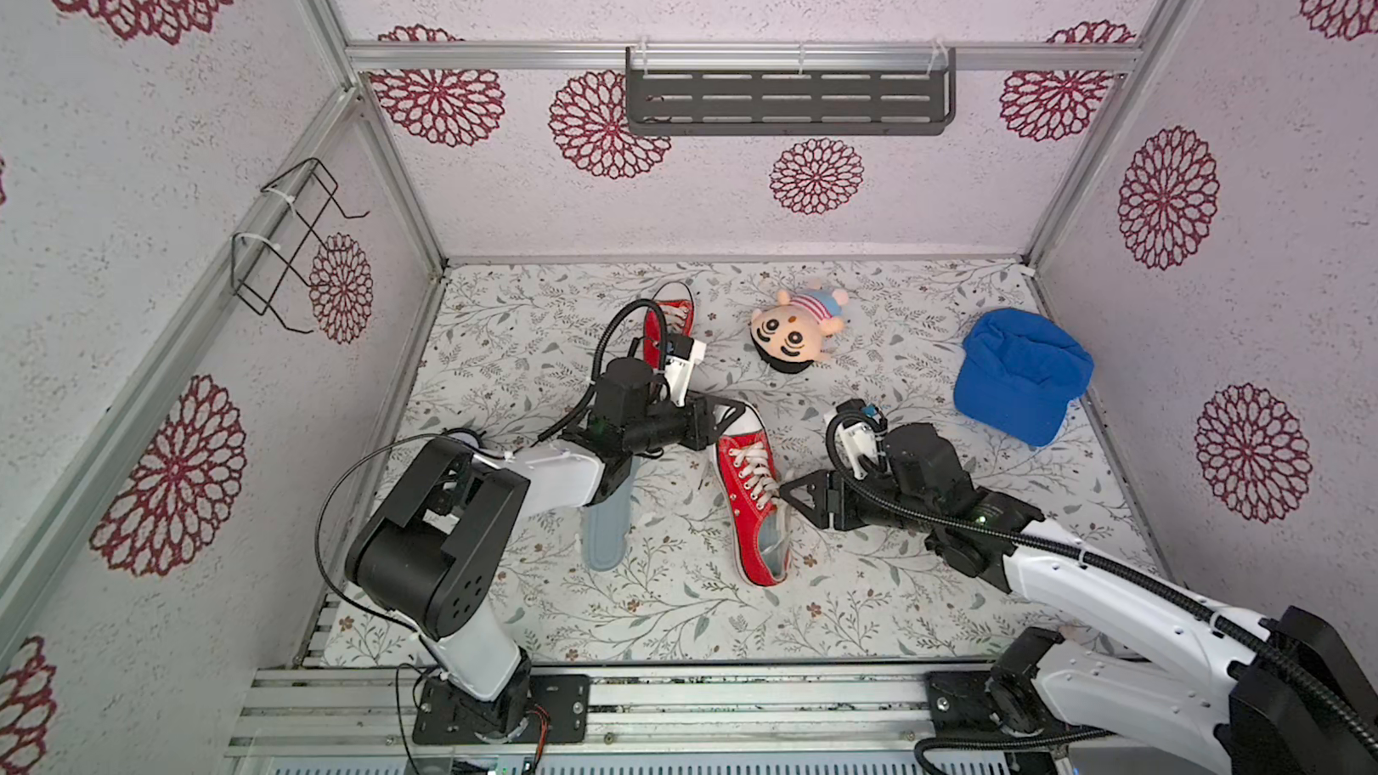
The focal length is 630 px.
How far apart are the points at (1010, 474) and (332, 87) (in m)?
1.177
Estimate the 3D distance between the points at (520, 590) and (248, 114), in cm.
68.8
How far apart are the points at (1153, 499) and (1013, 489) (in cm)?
23.1
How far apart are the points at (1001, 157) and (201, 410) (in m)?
1.223
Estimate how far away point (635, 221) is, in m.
1.215
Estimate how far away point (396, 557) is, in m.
0.474
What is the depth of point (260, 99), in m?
0.792
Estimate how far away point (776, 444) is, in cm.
98.8
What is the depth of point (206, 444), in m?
0.709
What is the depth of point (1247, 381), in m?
0.801
